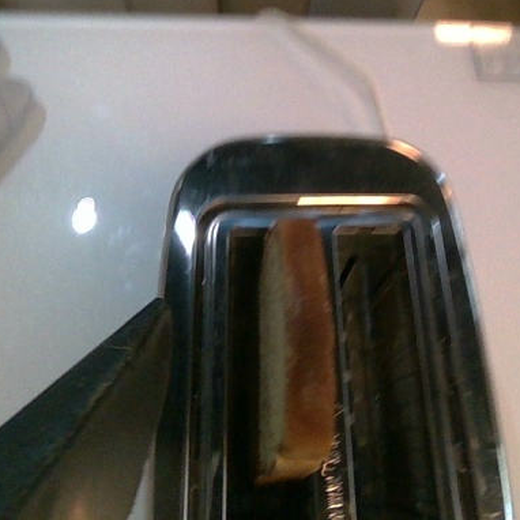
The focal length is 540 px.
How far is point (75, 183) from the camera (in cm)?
47.6
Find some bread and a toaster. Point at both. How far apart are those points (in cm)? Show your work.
Bread: pixel (297, 343), depth ≈ 20.0 cm
Toaster: pixel (192, 277), depth ≈ 25.8 cm
Offset in the image plane ≈ 5.5 cm
Depth offset = 25.8 − 20.0 = 5.8 cm
Straight-line distance = √(offset in the image plane² + depth offset²) = √(5.5² + 5.8²) = 8.0 cm
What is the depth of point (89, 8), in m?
0.641
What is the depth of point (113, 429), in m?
0.077
